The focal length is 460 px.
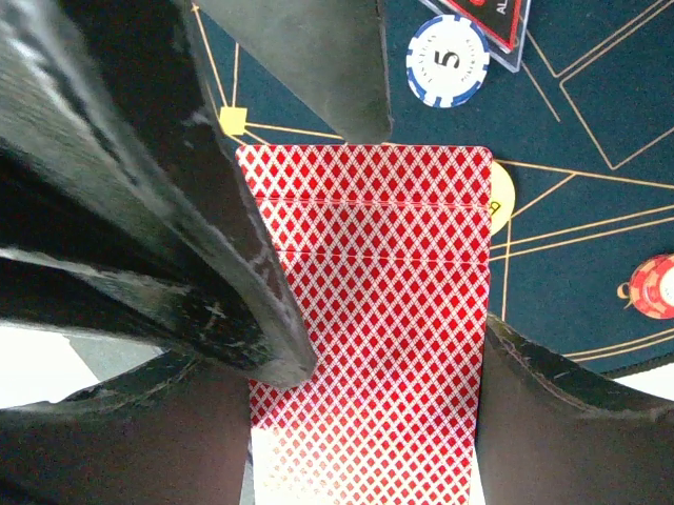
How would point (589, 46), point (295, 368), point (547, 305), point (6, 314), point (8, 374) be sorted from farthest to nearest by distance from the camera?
point (8, 374)
point (547, 305)
point (589, 46)
point (295, 368)
point (6, 314)

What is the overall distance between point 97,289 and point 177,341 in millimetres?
17

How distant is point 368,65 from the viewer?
0.14 metres

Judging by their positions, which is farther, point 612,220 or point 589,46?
point 612,220

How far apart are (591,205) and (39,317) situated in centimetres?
27.4

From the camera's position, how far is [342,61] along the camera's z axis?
13.9 cm

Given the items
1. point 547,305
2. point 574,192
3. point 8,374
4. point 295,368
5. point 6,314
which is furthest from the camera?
point 8,374

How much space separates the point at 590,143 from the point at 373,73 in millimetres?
174

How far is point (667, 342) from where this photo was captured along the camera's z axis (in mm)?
275

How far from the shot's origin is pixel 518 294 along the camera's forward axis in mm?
280

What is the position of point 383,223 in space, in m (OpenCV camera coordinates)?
(0.012, -0.007, 0.110)

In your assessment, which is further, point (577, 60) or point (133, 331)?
point (577, 60)

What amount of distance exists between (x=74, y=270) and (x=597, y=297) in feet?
0.95

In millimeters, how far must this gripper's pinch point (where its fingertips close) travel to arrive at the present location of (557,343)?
196

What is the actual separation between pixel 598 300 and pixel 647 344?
0.148 ft

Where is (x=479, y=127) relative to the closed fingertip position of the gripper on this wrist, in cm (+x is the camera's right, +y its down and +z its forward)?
(7.4, -9.0, 10.7)

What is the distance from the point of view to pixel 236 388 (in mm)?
81

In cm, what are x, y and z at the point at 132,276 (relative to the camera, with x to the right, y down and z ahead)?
(-3.0, 0.4, 6.9)

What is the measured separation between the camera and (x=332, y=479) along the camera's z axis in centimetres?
12.5

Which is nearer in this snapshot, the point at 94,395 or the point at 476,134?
the point at 94,395

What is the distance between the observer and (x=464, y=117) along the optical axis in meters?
0.26

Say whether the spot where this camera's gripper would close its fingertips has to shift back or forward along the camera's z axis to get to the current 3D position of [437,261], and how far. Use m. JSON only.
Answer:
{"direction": "back", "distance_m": 0.040}

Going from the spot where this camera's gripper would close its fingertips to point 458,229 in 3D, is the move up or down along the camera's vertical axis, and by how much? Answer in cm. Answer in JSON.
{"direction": "up", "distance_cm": 2.4}

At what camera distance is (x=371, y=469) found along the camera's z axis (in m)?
0.12

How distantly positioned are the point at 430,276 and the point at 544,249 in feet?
0.63

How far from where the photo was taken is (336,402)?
0.12 meters

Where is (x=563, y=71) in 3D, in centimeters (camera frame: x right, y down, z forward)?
(12.6, -10.0, 24.2)
